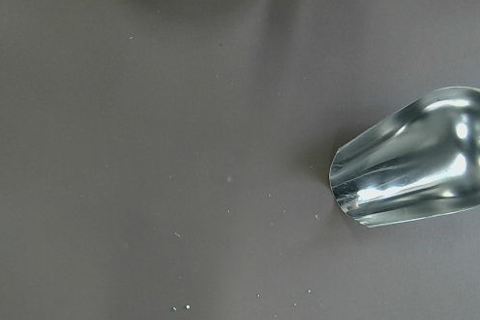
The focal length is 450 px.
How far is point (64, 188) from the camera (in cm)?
38.0
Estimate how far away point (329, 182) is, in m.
0.386
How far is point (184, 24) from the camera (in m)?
0.393
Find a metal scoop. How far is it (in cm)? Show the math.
Position in the image: (424, 156)
Edge pixels: (445, 87), (469, 208)
Size in pixels = sqrt((469 - 445)^2 + (208 - 87)^2) = 123 px
True size: about 9.9 cm
Depth = focal length * true size / size in pixels = 450 * 9.9 / 123 = 36.2 cm
